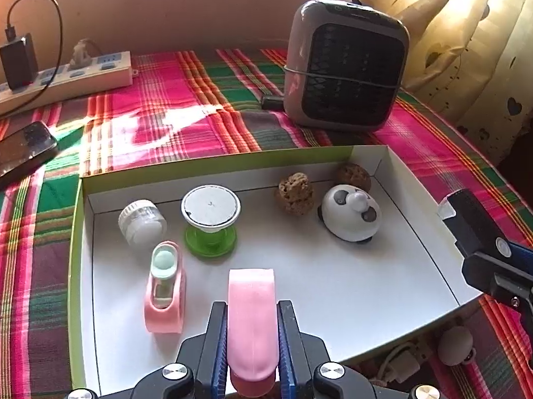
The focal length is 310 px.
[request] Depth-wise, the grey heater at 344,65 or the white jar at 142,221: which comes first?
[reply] white jar
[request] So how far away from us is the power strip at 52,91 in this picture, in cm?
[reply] 29.8
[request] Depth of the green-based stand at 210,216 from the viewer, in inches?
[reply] 6.8
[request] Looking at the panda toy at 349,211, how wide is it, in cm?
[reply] 4.5
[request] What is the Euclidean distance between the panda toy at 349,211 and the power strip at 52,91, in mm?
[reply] 359
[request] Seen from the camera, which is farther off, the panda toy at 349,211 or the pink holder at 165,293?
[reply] panda toy
